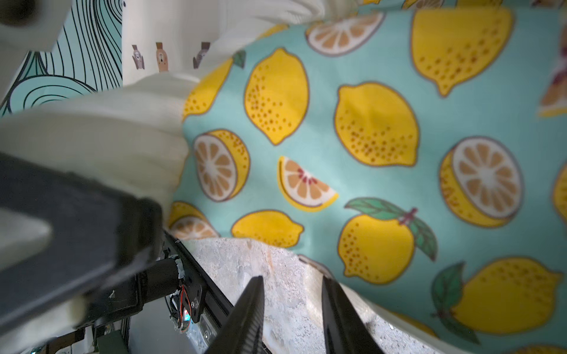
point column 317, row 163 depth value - 7.0 centimeters
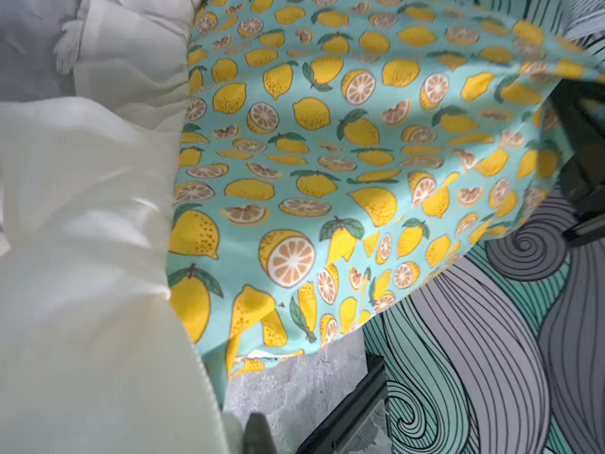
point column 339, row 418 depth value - 51.1 centimeters
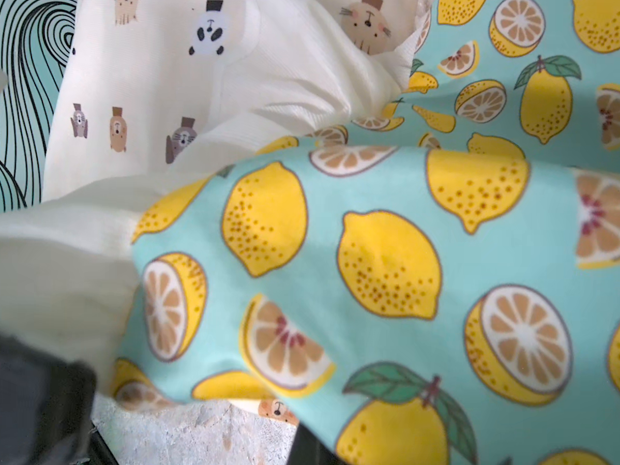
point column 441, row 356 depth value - 7.1 centimeters
